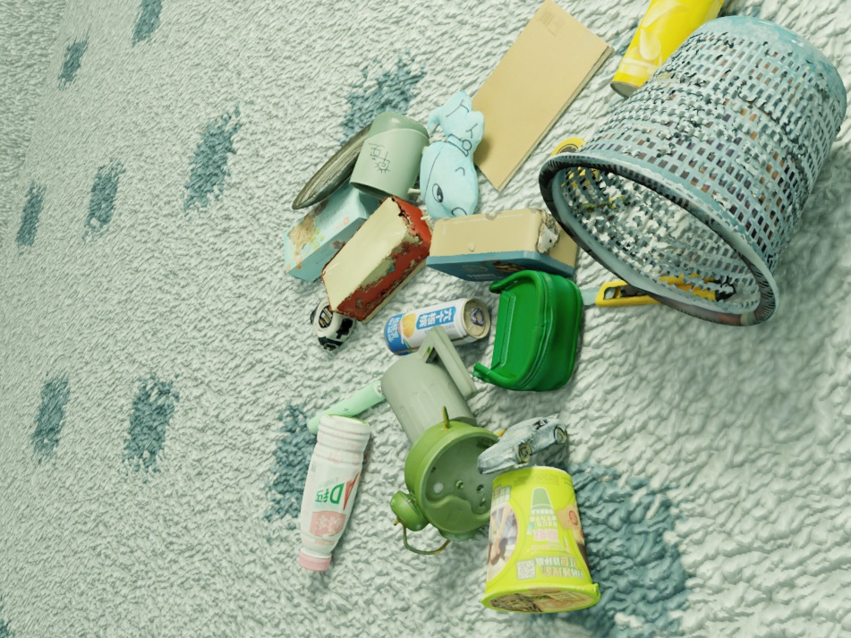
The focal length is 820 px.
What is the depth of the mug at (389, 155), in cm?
111.3
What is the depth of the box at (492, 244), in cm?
93.6
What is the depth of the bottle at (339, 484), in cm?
106.1
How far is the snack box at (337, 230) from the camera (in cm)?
120.7
